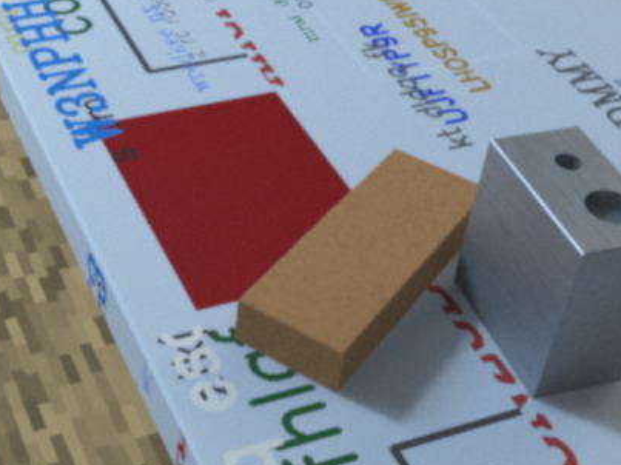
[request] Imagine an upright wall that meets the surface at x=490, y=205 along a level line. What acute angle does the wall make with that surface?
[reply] Roughly 0°.
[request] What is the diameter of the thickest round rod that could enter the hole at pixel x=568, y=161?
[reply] Roughly 1.1 cm.
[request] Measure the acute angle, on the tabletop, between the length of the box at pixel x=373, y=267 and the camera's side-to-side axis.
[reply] Roughly 59°.
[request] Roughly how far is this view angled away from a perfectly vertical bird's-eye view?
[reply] Roughly 50°.
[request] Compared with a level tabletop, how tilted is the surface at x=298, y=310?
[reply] Roughly 0°.
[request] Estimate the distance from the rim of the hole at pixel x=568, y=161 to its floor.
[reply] Roughly 0.5 cm.
